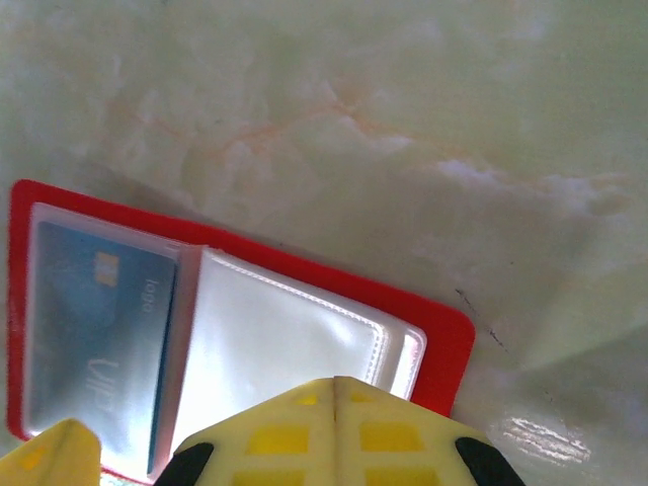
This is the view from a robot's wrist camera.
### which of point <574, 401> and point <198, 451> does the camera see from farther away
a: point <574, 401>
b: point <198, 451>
a

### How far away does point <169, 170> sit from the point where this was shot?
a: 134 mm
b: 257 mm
a

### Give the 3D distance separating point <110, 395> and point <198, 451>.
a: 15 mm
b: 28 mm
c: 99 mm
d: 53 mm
c

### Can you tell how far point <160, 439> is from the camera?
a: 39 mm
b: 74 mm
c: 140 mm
c

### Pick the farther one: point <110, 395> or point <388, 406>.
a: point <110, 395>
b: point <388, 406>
a

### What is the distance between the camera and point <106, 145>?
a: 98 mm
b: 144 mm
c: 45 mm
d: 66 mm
b

